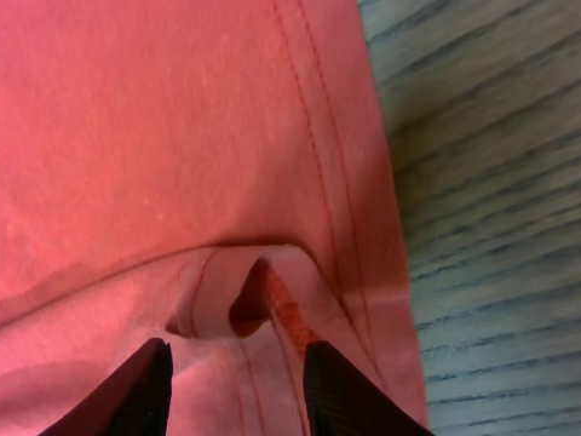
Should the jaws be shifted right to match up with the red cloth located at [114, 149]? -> no
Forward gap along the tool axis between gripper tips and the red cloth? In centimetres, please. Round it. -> 5
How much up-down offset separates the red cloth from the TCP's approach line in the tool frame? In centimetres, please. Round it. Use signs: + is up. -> +4
